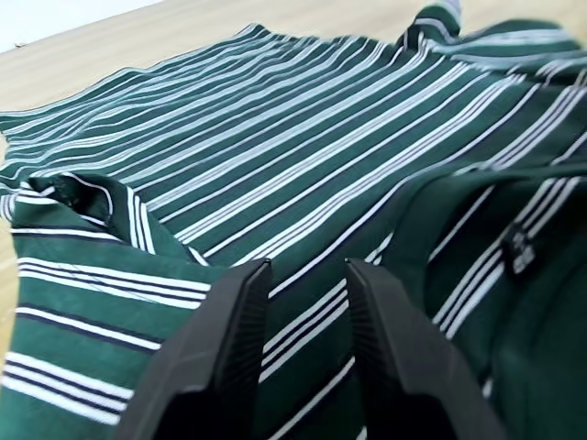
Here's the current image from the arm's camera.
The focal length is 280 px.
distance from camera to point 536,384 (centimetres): 8.3
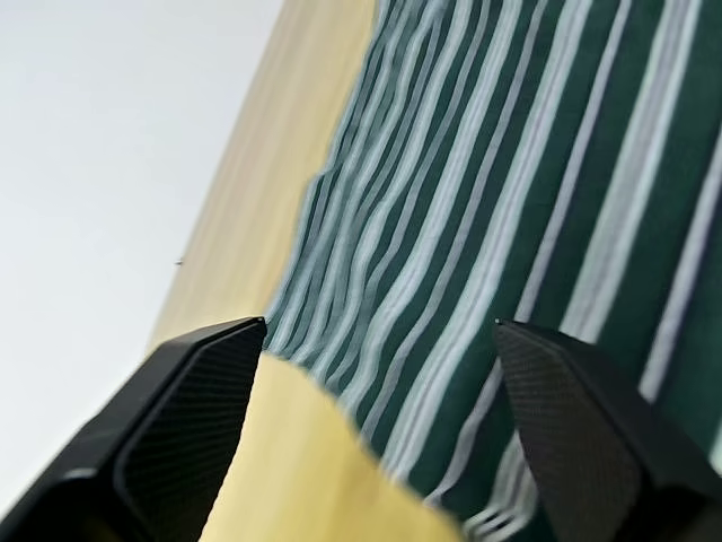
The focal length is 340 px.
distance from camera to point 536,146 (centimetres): 12.6
